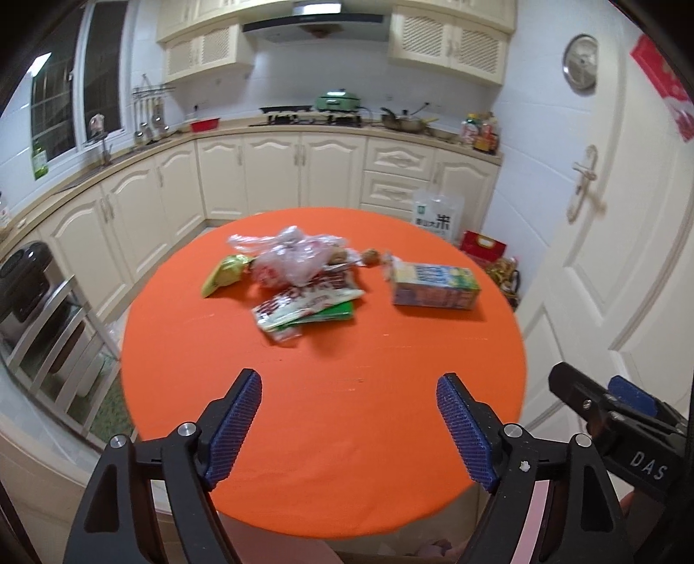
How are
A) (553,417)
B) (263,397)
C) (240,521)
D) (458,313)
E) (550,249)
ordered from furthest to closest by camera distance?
1. (550,249)
2. (553,417)
3. (458,313)
4. (263,397)
5. (240,521)

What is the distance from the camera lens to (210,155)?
1596 millimetres

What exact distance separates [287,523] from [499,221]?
5.364 ft

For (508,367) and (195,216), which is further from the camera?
(195,216)

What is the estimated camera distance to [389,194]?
1.644m

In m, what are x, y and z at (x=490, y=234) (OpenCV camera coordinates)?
(0.862, -0.422, 1.492)

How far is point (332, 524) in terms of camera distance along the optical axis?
176 millimetres

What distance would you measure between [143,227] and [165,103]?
1.336m

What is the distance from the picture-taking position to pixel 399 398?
0.927 feet

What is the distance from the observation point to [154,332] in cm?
31.8

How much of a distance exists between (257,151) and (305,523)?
192.6cm

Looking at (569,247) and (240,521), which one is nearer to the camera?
(240,521)

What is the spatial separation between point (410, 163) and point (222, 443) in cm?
171.6

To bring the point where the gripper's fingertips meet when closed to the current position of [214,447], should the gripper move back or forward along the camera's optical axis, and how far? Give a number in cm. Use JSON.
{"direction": "back", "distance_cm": 6.0}

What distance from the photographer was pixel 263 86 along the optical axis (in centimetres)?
166.1

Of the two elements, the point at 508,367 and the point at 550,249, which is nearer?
the point at 508,367

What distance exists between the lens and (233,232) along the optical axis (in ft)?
1.758

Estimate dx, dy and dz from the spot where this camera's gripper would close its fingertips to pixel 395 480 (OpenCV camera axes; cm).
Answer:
(4.3, 12.7, 8.1)

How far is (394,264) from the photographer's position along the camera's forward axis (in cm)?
41.6

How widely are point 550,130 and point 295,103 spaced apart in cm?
185.6

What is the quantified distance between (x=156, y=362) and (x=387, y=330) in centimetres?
30.8

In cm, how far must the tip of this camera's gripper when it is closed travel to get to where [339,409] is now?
15.4

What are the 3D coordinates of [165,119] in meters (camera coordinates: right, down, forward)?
(-1.628, -1.627, 1.587)

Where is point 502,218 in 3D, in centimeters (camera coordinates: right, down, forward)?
(85.6, -47.5, 132.3)

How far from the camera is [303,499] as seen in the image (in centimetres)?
19.2

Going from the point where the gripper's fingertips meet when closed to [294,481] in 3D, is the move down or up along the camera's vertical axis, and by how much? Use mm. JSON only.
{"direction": "down", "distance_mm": 123}

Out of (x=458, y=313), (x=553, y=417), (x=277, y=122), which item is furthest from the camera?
(x=277, y=122)
